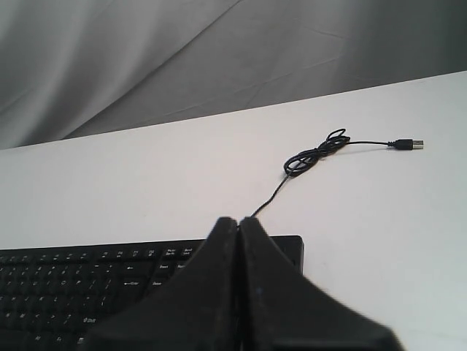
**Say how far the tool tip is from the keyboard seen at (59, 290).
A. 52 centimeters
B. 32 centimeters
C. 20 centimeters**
B

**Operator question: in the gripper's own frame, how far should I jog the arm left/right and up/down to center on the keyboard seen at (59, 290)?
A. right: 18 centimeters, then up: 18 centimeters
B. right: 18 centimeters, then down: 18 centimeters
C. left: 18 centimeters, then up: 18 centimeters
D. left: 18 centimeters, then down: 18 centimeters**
D

